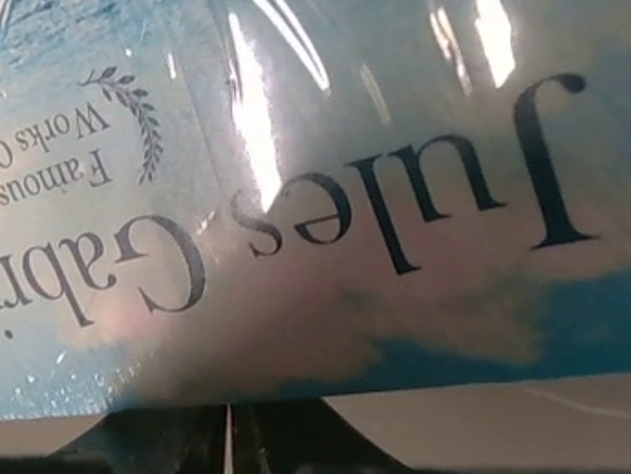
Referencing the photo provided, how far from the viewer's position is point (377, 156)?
0.230 ft

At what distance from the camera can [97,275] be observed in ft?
0.276

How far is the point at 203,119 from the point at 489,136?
29mm

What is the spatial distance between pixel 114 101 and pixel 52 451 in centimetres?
17.6

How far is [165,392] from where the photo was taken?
0.087 m

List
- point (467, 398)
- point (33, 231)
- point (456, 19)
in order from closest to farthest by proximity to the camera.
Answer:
point (456, 19)
point (33, 231)
point (467, 398)

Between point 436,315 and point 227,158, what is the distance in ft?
0.088

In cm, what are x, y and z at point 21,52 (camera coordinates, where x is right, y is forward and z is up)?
(-3.3, 7.7, 2.1)

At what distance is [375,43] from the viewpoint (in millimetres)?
67

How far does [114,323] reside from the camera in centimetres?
8.6

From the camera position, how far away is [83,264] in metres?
0.084

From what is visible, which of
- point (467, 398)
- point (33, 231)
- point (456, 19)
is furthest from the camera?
point (467, 398)

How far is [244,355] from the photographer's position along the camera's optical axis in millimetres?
83

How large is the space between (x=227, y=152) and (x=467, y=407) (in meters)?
0.098

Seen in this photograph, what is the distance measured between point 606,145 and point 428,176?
0.051 feet

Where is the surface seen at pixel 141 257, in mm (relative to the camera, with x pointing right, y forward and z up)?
(-20, 81, -2)

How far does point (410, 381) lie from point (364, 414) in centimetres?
9.0

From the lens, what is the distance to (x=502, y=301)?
7.2 cm

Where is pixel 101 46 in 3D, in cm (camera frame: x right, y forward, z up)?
(-2.3, 7.4, 2.0)

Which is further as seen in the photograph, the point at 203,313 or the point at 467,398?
the point at 467,398

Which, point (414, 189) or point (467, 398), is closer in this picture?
point (414, 189)

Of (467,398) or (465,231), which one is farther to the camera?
(467,398)

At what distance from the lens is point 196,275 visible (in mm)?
81
